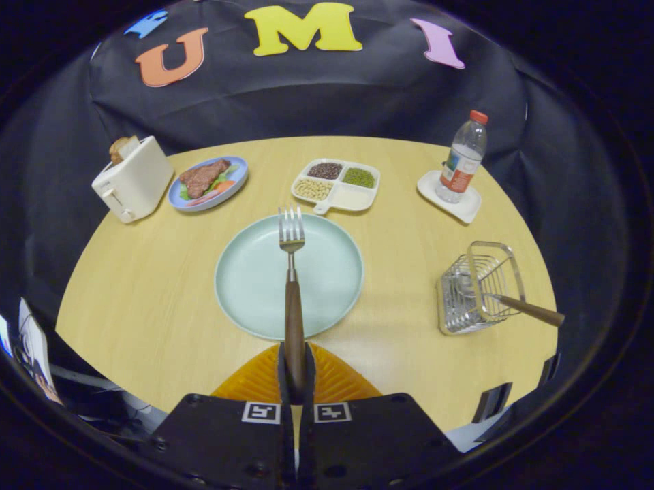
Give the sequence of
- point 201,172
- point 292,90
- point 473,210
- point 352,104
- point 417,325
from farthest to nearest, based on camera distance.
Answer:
point 352,104 > point 292,90 > point 201,172 > point 473,210 > point 417,325

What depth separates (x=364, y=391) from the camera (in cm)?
7.7

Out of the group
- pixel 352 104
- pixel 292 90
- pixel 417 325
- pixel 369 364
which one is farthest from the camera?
pixel 352 104

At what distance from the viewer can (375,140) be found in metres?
0.575

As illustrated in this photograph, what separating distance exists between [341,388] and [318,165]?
0.477 meters

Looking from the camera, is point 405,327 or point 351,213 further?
point 351,213

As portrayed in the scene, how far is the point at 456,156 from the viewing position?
1.004ft

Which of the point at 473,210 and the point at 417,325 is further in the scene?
the point at 473,210

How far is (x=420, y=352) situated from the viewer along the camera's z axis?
0.747ft

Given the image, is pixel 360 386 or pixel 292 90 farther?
pixel 292 90

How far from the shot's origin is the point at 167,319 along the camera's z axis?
9.98 inches

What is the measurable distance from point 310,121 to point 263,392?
2.567ft

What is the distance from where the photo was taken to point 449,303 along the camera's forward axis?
238 mm

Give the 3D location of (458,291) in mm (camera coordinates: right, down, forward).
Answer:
(165, 64, 229)

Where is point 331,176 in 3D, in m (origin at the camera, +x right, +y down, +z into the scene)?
(0.012, -0.161, 0.433)

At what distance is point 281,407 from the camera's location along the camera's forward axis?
5.9 cm

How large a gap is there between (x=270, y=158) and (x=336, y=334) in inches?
19.75

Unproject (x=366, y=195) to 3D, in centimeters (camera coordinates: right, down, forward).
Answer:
(7.6, -10.5, 39.8)

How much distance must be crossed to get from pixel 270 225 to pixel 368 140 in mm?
452

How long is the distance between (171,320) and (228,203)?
28.6 centimetres

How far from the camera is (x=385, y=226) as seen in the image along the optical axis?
362mm

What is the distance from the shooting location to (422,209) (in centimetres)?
38.3

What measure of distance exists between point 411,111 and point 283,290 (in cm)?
74.6
